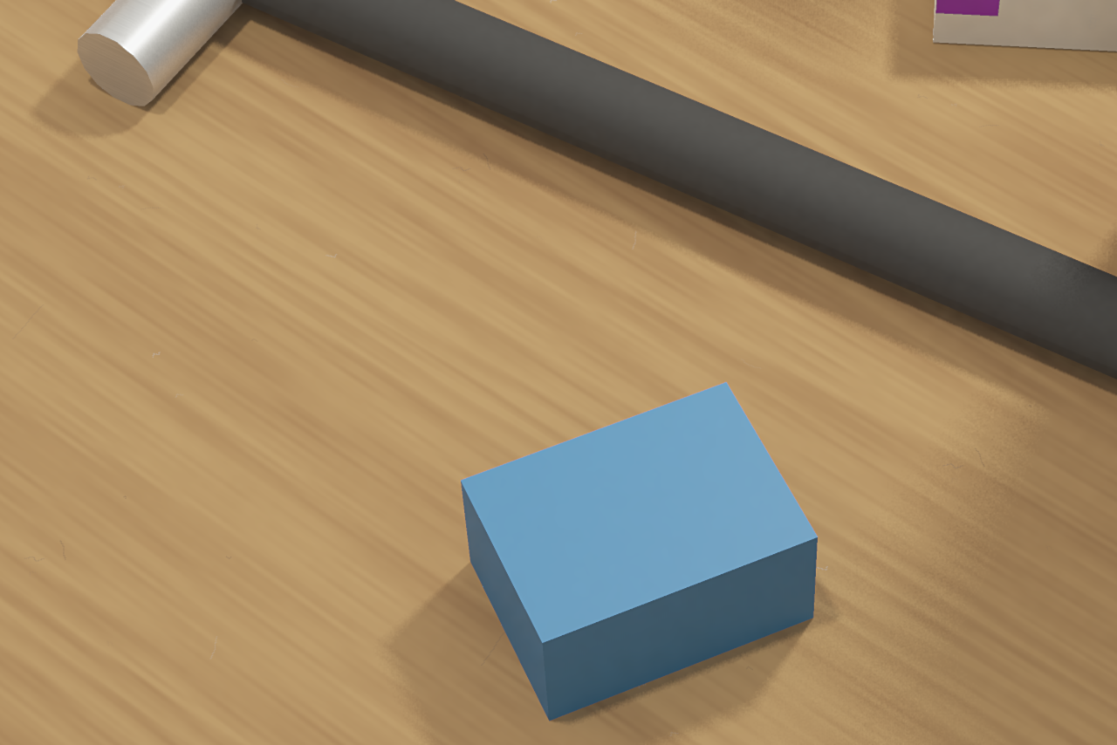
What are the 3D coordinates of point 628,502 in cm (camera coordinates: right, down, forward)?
(1.7, 3.1, 69.6)

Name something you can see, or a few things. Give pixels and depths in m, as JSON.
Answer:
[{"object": "block", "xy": [640, 550], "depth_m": 0.687}]

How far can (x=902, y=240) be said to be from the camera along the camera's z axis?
75.9 centimetres

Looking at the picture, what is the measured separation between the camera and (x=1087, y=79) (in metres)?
0.821

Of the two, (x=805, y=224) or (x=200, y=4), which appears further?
(x=200, y=4)

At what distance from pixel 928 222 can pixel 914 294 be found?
2.6 cm

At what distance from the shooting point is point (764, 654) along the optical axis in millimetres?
709

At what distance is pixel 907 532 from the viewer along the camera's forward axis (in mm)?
729

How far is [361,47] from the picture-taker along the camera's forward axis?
824mm

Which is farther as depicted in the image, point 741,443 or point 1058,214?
point 1058,214

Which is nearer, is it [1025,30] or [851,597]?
[851,597]

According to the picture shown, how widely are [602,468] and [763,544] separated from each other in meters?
0.044

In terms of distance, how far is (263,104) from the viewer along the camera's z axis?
82.9cm

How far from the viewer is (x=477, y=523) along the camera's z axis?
2.296 feet

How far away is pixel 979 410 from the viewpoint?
752 millimetres

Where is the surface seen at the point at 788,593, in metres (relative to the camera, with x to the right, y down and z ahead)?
(0.056, 0.054, 0.701)

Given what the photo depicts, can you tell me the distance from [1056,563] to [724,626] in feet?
0.288

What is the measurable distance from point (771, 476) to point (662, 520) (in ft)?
0.096
